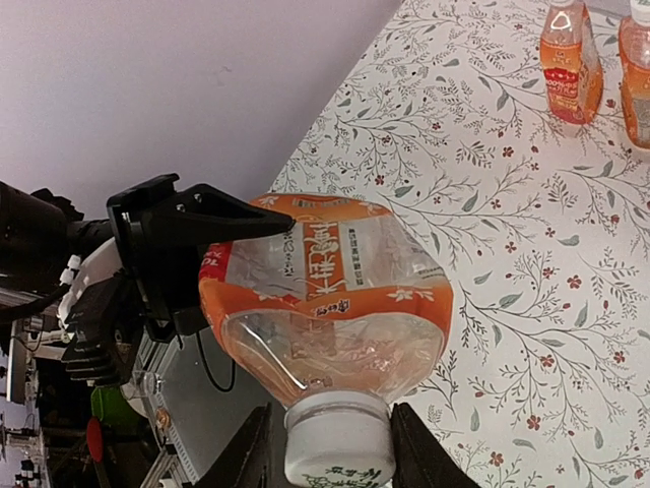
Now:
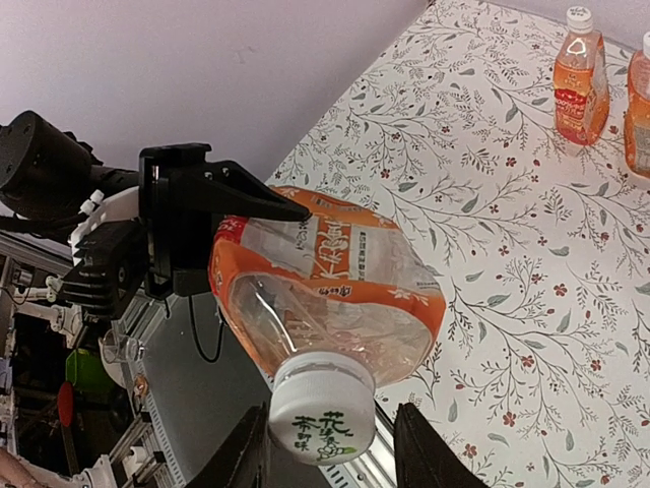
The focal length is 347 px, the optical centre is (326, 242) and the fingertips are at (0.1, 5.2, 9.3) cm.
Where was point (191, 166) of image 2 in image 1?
[161, 202]
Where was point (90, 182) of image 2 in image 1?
[69, 240]
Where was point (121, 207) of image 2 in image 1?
[102, 264]
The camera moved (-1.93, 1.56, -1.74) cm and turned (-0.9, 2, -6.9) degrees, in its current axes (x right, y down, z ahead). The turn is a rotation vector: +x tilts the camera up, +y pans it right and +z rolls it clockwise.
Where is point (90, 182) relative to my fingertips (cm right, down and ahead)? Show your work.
Match in image 1: (69, 240)
Lens distortion: too large to triangulate
Depth ≈ 20.2 cm
Right of the camera ≈ -16.6 cm
Down from the camera ≈ -4.2 cm
Offset = (right, down, depth) - fingertips = (-16.6, -4.2, 20.2) - (0.1, 5.2, 9.3) = (-16.7, -9.4, 10.9) cm
Between the fingers? no
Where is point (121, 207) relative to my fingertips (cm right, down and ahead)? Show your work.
Match in image 1: (102, 264)
Lens distortion: too large to triangulate
Depth ≈ 17.3 cm
Right of the camera ≈ -11.7 cm
Down from the camera ≈ -2.0 cm
Offset = (right, down, depth) - fingertips = (-11.7, -2.0, 17.3) - (0.1, 5.2, 9.3) = (-11.8, -7.2, 8.0) cm
Between the fingers? no
